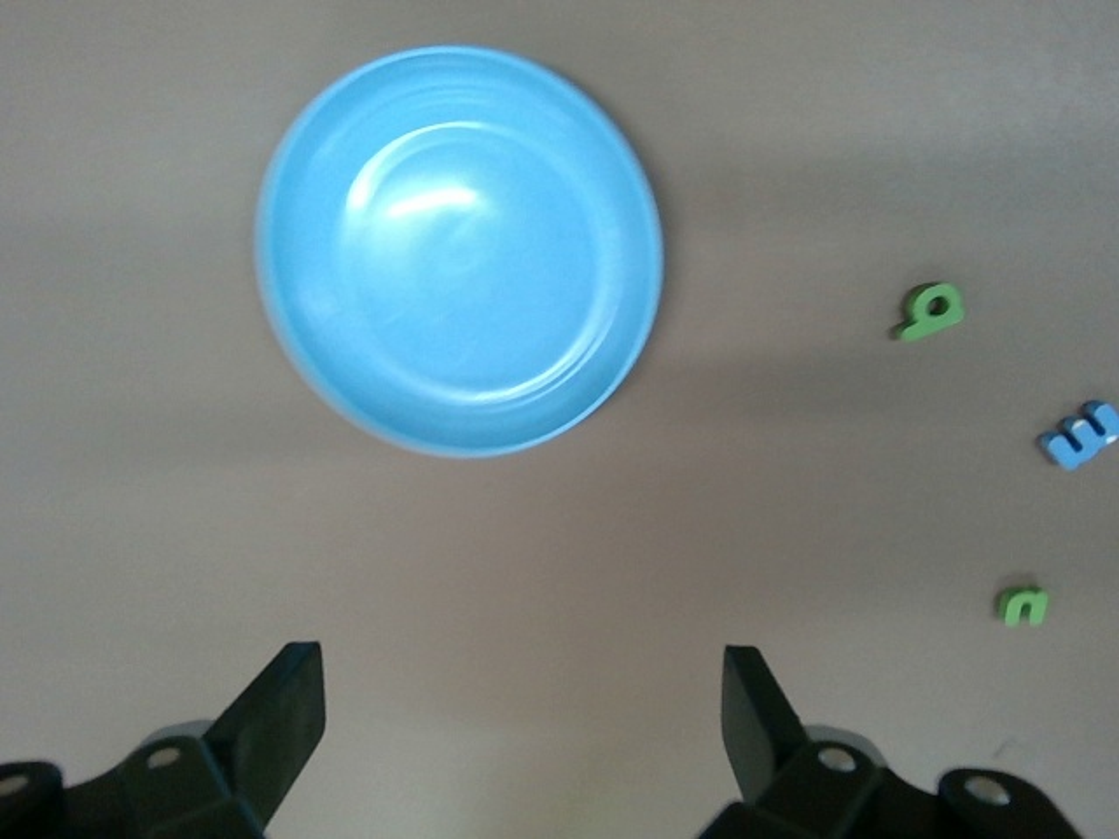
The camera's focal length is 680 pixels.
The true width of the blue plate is 199 mm.
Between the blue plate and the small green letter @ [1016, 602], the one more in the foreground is the blue plate.
